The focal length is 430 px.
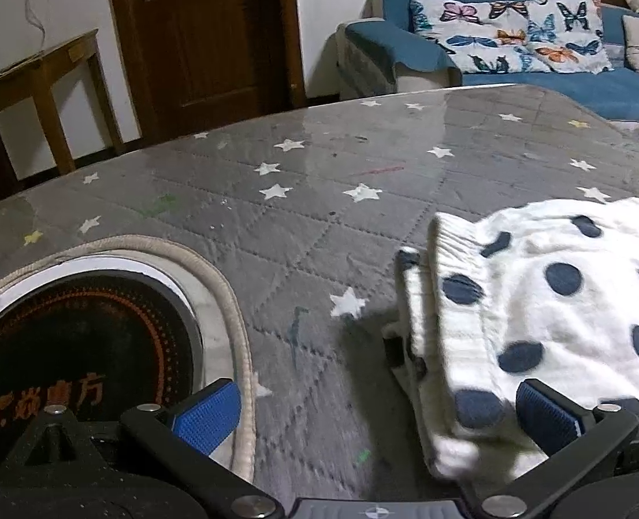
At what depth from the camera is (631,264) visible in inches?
7.40

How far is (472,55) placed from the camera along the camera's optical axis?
64.31 inches

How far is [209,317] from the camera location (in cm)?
25.6

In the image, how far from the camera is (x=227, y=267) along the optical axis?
0.29 meters

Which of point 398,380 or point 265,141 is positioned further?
point 265,141

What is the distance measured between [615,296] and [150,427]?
0.20 metres

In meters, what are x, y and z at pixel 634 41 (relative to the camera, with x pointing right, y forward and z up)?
(1.826, 1.819, 1.366)

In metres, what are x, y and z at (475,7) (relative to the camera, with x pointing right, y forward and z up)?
(0.700, 1.700, 1.222)

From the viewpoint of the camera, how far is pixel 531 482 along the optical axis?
62 millimetres

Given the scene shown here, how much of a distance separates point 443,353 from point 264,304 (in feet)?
0.42

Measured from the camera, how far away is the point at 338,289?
0.26m

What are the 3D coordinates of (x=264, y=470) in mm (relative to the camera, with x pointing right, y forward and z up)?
(-27, 175, -93)

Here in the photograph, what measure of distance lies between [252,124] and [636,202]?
16.00 inches

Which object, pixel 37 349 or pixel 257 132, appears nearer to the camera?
pixel 37 349

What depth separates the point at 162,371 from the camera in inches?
9.00

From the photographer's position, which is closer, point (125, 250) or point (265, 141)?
point (125, 250)

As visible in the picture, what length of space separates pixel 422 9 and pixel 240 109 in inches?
43.52

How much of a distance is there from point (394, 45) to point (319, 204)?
1190 mm

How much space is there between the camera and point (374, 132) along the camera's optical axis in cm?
42.9

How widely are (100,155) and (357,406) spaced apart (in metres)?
2.30

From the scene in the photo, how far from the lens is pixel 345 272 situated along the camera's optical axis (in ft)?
0.88

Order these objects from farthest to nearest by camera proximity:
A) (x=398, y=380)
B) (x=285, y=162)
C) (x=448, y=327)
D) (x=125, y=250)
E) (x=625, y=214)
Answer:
(x=285, y=162) > (x=125, y=250) > (x=625, y=214) > (x=398, y=380) > (x=448, y=327)

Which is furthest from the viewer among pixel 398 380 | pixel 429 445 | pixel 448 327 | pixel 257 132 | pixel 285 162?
pixel 257 132
